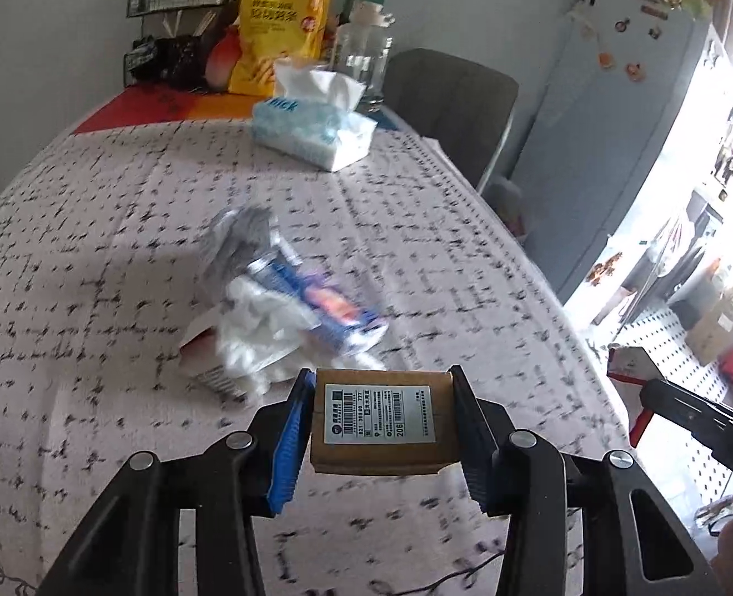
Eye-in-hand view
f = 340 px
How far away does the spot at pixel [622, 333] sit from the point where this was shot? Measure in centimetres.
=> around 150.4 cm
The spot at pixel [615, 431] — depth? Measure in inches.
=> around 8.1 in
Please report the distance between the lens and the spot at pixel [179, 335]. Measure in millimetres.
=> around 193 mm
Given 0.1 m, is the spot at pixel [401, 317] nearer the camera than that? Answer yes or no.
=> no
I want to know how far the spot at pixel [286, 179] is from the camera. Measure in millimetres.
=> around 349 mm
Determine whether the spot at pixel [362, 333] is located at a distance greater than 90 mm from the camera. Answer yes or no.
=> yes
